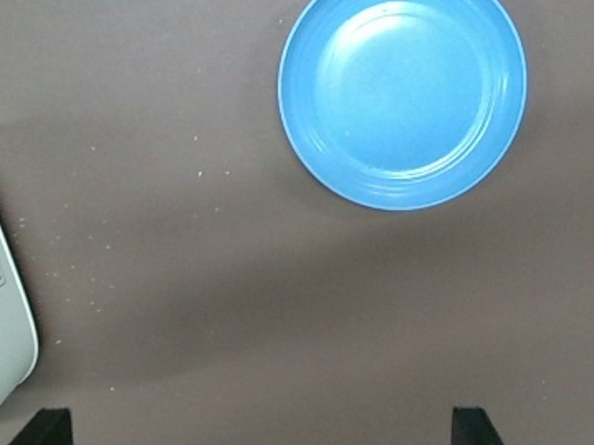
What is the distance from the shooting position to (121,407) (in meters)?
0.593

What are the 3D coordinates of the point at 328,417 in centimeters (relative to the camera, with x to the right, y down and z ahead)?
(2.9, 17.8, 59.8)

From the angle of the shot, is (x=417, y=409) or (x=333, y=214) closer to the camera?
(x=333, y=214)

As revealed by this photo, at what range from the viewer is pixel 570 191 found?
54.7 cm

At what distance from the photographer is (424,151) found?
20.81 inches

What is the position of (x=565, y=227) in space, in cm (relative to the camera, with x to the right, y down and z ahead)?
(23.3, 0.4, 55.5)

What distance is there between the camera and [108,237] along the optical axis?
0.553 metres

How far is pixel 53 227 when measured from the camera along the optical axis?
0.550 meters

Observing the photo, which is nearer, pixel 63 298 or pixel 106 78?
pixel 106 78

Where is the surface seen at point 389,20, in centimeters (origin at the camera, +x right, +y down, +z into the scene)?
(7.4, -16.1, 50.0)

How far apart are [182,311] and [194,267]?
0.140 feet

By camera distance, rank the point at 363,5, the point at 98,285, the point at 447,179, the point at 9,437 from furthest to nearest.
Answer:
the point at 9,437
the point at 98,285
the point at 447,179
the point at 363,5

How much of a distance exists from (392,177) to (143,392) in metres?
0.295

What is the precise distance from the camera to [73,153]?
0.534 meters

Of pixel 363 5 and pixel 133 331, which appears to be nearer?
pixel 363 5

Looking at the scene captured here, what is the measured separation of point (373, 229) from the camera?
21.78 inches

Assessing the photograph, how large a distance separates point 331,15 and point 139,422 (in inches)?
15.66

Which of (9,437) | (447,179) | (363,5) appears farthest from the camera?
(9,437)

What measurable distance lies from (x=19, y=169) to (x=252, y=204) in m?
0.197

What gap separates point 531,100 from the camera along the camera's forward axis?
1.728 feet

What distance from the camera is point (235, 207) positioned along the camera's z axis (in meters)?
0.547

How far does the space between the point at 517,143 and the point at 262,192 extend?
8.64 inches

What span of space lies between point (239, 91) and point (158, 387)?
0.275 metres
